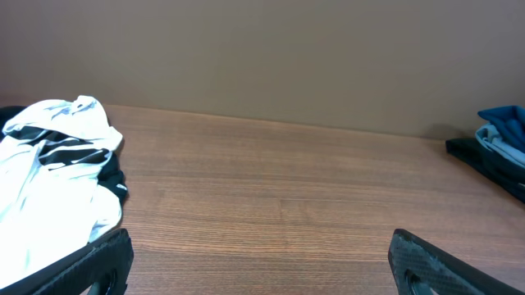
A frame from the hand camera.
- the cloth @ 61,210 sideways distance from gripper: Left 22.7 cm
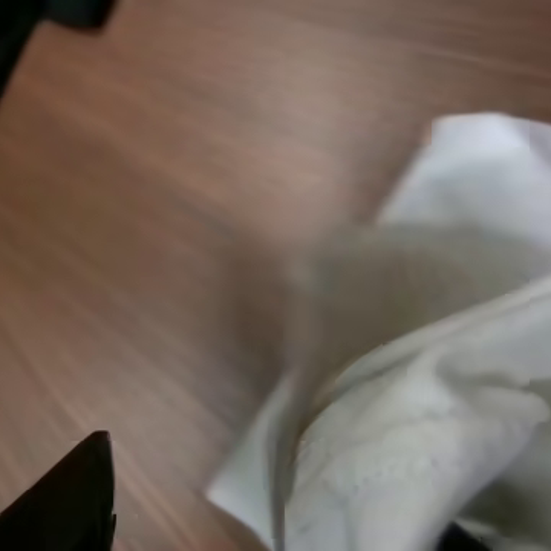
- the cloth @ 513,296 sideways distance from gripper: Right 9.3 cm
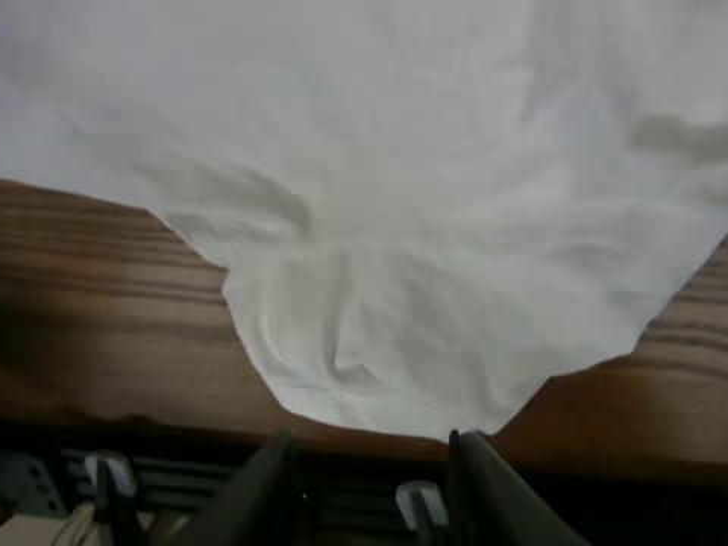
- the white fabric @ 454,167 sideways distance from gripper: Right 3.0 cm
